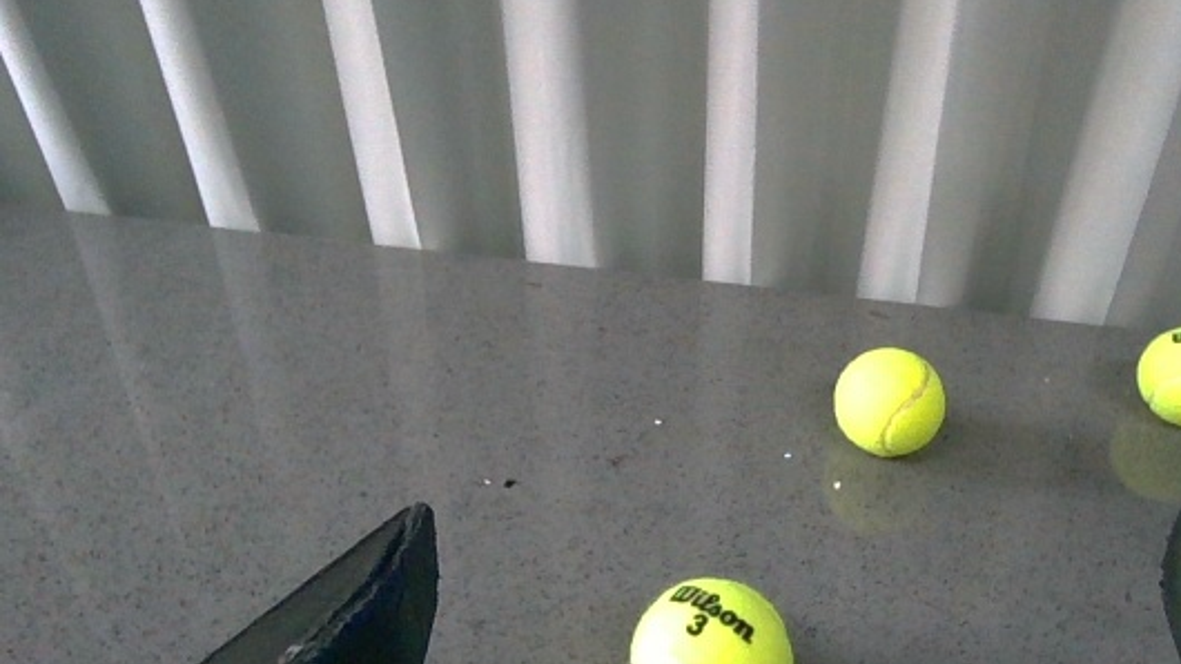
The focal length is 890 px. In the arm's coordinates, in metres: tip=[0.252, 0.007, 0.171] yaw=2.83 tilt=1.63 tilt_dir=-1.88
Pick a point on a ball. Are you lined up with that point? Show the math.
Ball: pixel (709, 649)
Where the gripper would land, going straight down: below the picture
Error right in the picture ≈ -0.004 m
Error up in the picture ≈ 0.182 m
Picture right, in the arm's axes = (cos(yaw), sin(yaw)) = (cos(2.83), sin(2.83)) = (-0.952, 0.307)
Picture up, in the arm's axes = (-sin(yaw), cos(yaw)) = (-0.307, -0.952)
Move = error right · picture right + error up · picture up = -0.004 · (-0.952, 0.307) + 0.182 · (-0.307, -0.952) = (-0.052, -0.174) m
Goal = tip + move = (0.252, 0.007) + (-0.052, -0.174) = (0.200, -0.167) m
Length of the move = √((-0.052)² + (-0.174)²) = 0.182 m
Lined up (within 0.02 m)? 0.182 ≥ 0.02, so no
